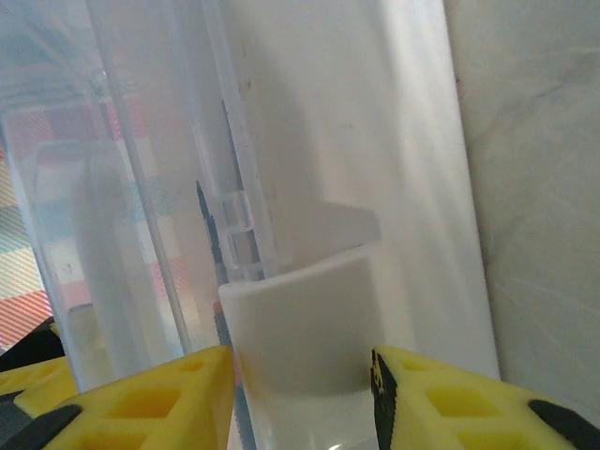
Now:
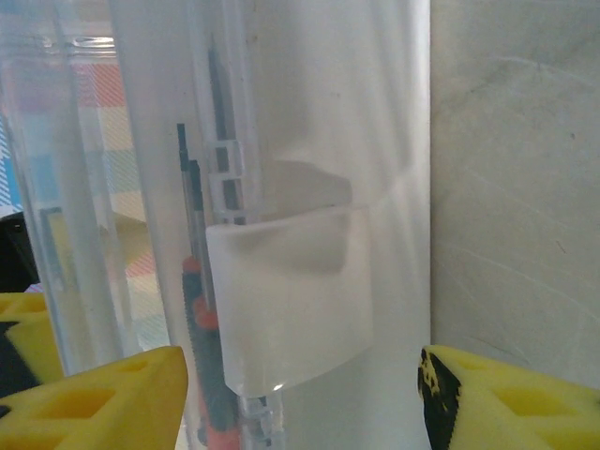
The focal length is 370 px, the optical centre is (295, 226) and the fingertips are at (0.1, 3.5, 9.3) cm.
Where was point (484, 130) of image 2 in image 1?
[563, 143]
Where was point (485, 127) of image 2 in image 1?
[564, 140]
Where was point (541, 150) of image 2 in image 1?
out of view
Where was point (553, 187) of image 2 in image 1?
out of view
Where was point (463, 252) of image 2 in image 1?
[544, 291]
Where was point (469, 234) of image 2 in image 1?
[552, 271]
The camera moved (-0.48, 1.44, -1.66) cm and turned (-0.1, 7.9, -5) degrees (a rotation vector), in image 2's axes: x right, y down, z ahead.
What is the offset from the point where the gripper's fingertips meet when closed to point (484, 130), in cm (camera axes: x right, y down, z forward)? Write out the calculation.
Same point in image 1: (563, 143)
Lens distortion: small
Corrected for the turn = (563, 143) rotated by (0.1, -7.9, 5) degrees = (497, 169)
Parallax in y = 169 - 130 = 39 px
Pixels from centre = 169 - 226 = -57 px
Depth = (focal length * move down - pixels from centre * move ahead) / parallax = (370 * 1.44 - (-57) * (-1.66)) / 39 = (532.8 - 94.62) / 39 = 438.18 / 39 = 11.2 cm
Right of the camera = (x - centre x) * depth / focal length = (484 - 295) * 11.2 / 370 = 5.7 cm
Down from the camera = (y - centre y) * depth / focal length = (130 - 226) * 11.2 / 370 = -2.9 cm
From the fingertips = (right, down, depth) - fingertips = (5.7, -2.9, 11.2) - (0.1, 3.5, 9.3) = (5.6, -6.4, 1.9) cm
Would the fingertips close on that exact spot? no
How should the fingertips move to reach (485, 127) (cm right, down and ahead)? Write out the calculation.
Same point in image 1: (564, 140)
Lens distortion: small
Corrected for the turn = (564, 140) rotated by (0.1, -7.9, 5) degrees = (499, 166)
Parallax in y = 166 - 127 = 39 px
Pixels from centre = 166 - 226 = -60 px
Depth = (focal length * move down - pixels from centre * move ahead) / parallax = (370 * 1.44 - (-60) * (-1.66)) / 39 = (532.8 - 99.6) / 39 = 433.2 / 39 = 11.1 cm
Right of the camera = (x - centre x) * depth / focal length = (485 - 295) * 11.1 / 370 = 5.7 cm
Down from the camera = (y - centre y) * depth / focal length = (127 - 226) * 11.1 / 370 = -3.0 cm
From the fingertips = (right, down, depth) - fingertips = (5.7, -3.0, 11.1) - (0.1, 3.5, 9.3) = (5.6, -6.5, 1.8) cm
Would the fingertips close on that exact spot? no
